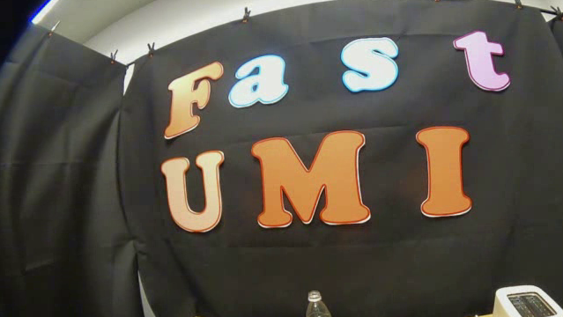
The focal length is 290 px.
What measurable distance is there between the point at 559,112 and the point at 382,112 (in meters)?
0.596

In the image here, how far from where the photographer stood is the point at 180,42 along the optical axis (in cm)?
114.1

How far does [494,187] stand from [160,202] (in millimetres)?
1130

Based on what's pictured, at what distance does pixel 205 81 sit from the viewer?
1008 mm

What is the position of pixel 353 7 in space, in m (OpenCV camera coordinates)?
(0.198, -0.642, 0.880)

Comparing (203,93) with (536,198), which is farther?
(203,93)

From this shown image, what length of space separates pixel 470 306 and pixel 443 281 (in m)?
0.142

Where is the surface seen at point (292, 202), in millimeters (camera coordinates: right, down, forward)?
(32, 145, 813)

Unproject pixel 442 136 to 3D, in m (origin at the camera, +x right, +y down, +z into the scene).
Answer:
(0.439, -0.083, 0.691)

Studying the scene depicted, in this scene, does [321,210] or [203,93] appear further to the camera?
[203,93]

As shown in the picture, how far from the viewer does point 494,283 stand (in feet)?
1.834

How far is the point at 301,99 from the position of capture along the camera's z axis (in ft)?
2.830

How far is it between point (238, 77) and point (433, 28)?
687mm

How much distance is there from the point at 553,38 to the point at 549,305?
1053mm

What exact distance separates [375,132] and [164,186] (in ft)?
2.542

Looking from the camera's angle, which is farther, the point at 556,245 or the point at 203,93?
the point at 203,93

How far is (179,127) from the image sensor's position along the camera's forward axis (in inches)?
39.79

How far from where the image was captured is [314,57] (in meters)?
0.878

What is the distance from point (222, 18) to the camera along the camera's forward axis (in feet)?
3.747

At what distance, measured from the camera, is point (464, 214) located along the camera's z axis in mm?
636

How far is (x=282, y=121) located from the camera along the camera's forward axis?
2.856 ft
